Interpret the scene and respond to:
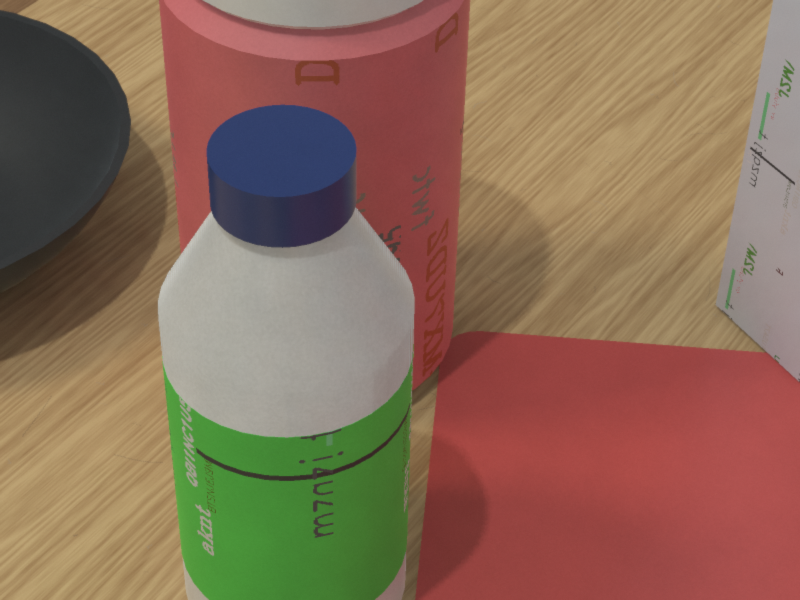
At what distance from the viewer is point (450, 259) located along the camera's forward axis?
1.551 feet

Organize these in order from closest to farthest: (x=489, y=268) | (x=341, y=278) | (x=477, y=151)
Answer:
(x=341, y=278) → (x=489, y=268) → (x=477, y=151)

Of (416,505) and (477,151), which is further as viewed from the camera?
(477,151)

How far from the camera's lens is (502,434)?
482 mm

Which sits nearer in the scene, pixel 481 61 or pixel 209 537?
pixel 209 537

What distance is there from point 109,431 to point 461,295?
0.368 ft

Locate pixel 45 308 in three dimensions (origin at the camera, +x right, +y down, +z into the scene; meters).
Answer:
(-0.103, 0.002, 0.516)

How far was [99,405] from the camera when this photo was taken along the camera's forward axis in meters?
0.49

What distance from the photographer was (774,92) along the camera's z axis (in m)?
0.46

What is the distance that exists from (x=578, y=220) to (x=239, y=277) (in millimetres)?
212

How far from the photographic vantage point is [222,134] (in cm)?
35.8

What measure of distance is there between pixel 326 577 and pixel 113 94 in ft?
0.63

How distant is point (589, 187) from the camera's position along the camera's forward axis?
56.2 cm

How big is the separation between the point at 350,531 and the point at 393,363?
0.151 feet

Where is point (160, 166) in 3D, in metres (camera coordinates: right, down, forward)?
(-0.076, -0.043, 0.566)

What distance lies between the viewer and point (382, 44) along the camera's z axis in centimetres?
40.2

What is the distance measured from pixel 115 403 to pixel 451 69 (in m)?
0.14

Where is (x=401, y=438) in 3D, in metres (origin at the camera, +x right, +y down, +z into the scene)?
(0.000, 0.031, 0.396)

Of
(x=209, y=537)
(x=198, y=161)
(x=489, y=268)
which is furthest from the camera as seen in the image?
(x=489, y=268)

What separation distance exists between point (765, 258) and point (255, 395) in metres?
0.18

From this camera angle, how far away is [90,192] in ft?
1.71

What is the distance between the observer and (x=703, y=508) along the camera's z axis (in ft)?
1.52
